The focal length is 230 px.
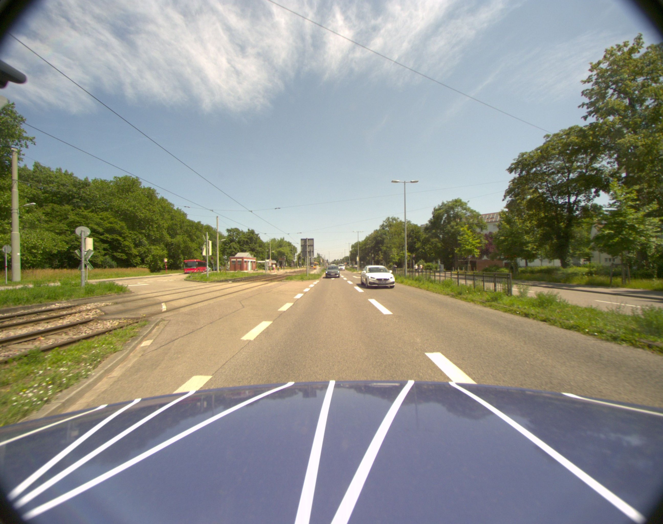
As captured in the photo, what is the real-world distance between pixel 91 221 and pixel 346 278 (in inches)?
1831

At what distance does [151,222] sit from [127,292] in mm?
52239

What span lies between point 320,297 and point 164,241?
2591 inches

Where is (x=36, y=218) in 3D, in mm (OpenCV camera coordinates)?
(-37055, -5719, 29123)

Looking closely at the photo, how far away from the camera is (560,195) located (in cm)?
2048

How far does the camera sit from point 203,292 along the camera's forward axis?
13.7 meters

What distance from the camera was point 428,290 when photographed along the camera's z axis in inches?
510

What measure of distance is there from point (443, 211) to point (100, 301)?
44.8 meters

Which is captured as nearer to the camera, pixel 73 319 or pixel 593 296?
pixel 73 319

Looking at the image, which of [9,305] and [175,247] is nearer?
[9,305]

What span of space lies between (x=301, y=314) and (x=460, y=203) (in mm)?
46144

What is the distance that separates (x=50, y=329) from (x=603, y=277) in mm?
26839

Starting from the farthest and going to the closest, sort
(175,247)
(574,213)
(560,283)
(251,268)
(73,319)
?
(175,247) > (251,268) > (574,213) > (560,283) > (73,319)

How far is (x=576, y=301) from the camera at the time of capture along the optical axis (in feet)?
31.8

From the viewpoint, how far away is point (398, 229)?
67943 millimetres

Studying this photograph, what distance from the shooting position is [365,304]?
9.30 metres

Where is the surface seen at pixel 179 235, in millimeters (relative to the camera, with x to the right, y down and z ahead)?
(-47503, -9065, 72023)

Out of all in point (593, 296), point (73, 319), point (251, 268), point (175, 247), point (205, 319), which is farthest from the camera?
point (175, 247)

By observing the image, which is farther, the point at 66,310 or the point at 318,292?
the point at 318,292

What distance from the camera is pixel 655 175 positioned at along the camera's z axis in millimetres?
15409

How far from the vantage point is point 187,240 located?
73.9 metres

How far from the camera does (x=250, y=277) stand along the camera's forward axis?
98.5ft

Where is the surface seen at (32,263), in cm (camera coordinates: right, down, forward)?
(-3161, -8, 2452)
